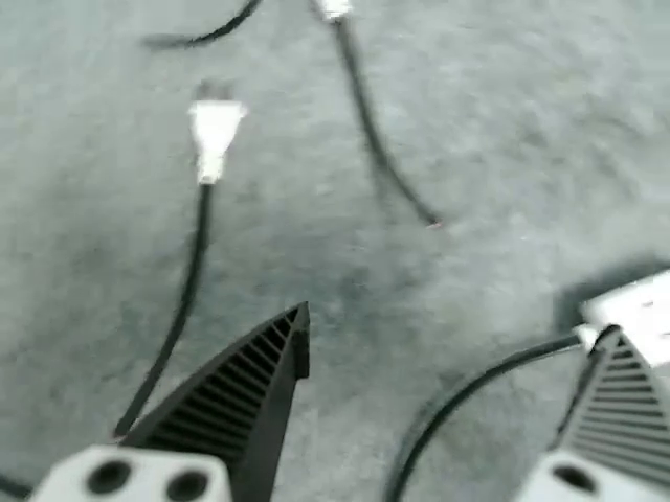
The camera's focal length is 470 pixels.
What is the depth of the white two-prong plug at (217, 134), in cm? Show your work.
True size ≈ 4.3 cm
Opposite edges: (217, 100), (217, 179)
Size in pixels = 179 - 100 = 79 px
Distance from the camera = focal length · true size / size in pixels = 470 · 4.3 / 79 = 25.6 cm
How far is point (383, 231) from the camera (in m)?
0.219
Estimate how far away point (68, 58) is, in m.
0.269
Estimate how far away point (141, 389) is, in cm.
22.5
